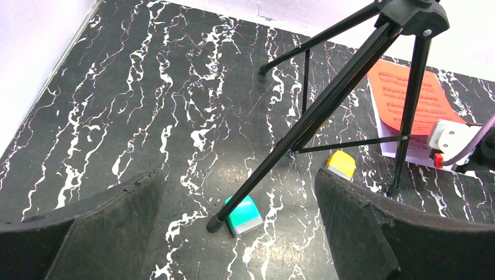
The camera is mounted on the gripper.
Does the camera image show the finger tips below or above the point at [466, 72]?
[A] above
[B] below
B
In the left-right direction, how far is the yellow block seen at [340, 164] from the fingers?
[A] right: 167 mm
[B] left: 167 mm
A
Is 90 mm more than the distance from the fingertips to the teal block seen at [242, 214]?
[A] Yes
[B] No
B
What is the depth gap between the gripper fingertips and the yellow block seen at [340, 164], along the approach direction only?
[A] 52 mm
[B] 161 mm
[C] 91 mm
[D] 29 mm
B
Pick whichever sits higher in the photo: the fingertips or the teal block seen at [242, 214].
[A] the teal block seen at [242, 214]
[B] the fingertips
B
